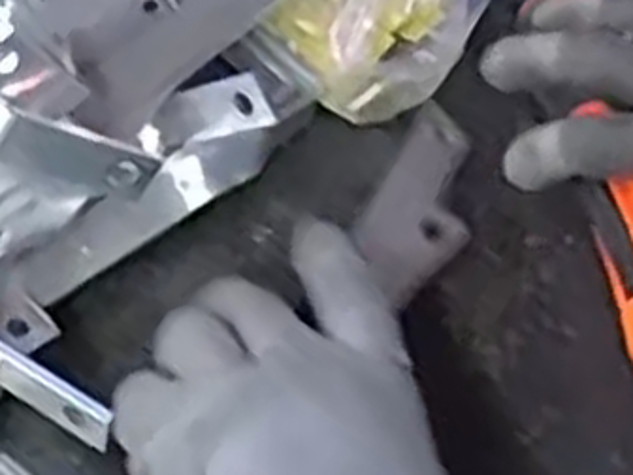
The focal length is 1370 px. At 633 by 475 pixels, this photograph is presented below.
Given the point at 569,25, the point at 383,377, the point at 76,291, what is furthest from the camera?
the point at 569,25

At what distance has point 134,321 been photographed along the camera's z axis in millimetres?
496

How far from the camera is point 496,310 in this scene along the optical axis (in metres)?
0.532

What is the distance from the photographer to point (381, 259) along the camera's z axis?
52.5 centimetres

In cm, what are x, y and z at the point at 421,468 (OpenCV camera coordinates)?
(2.8, 6.4, 39.2)

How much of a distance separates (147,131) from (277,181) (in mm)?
58

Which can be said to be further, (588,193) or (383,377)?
(588,193)

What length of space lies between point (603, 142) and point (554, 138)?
0.017m

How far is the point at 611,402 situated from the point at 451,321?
6.4 cm

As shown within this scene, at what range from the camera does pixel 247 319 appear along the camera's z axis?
429 millimetres

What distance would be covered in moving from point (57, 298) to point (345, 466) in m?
0.153

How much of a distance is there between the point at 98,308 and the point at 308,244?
8.9cm

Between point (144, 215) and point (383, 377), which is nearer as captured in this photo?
point (383, 377)

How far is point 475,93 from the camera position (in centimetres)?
57.3

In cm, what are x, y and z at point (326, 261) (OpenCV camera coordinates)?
(0.3, 0.8, 45.1)

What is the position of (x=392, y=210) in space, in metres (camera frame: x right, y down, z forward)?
(0.029, -0.011, 0.535)

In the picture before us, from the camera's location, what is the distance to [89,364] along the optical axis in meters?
0.482

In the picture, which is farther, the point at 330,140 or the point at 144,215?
the point at 330,140

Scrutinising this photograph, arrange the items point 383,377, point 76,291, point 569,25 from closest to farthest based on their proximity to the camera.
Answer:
1. point 383,377
2. point 76,291
3. point 569,25

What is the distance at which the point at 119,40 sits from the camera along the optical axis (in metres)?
0.526

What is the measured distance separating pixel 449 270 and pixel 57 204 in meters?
0.154

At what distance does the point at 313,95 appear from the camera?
556 millimetres

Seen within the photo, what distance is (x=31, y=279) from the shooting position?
0.485 meters
